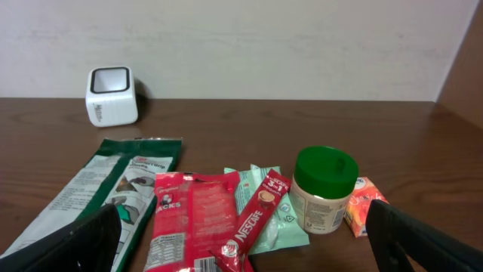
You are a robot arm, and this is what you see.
- Which side edge of the image, left or right, would the barcode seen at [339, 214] reach first if pushed sideways along the shortest route out?
[A] left
[B] right
- [B]
- Would the barcode sit on the left once the photo is rotated through 180 degrees?
[A] yes
[B] no
- [A]
